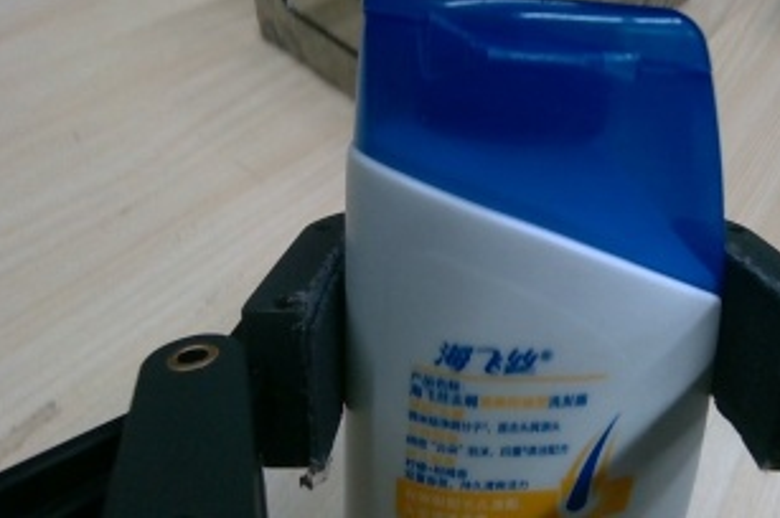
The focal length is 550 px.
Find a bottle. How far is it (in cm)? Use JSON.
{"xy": [534, 189], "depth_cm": 6.6}
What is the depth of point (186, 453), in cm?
5.1
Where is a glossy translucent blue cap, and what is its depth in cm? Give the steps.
Location: (537, 102)
Edge pixels: (534, 221), (556, 1)
Size in the image = √((556 - 534)² + (221 - 1)²) = 221 px
Physical size ≈ 2.6 cm
Distance from the camera = focal length · physical size / size in the image = 550 · 2.6 / 221 = 6.5 cm
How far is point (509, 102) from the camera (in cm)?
6.5
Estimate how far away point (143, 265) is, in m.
0.21
